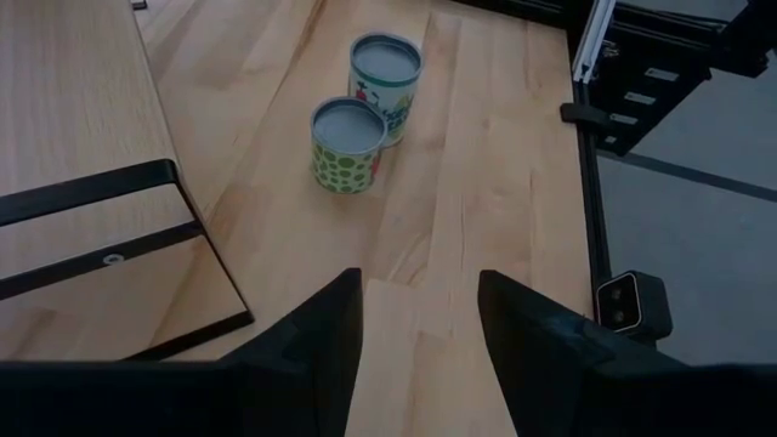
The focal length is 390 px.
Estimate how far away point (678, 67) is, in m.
0.560
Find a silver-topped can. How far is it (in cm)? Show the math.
Pixel: (386, 61)
Edge pixels: (348, 79), (412, 97)
Size in the image = √((412 − 348)² + (97 − 79)²) = 66 px
True size ≈ 5.8 cm
Distance from the camera = focal length × true size ÷ size in the image = 390 × 5.8 ÷ 66 = 34.3 cm
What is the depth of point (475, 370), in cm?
29.8
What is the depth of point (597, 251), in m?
0.367
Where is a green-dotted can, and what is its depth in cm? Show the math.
Pixel: (349, 128)
Edge pixels: (349, 97), (349, 192)
Size in the image = 192 − 97 = 95 px
True size ≈ 8.2 cm
Distance from the camera = focal length × true size ÷ size in the image = 390 × 8.2 ÷ 95 = 33.7 cm
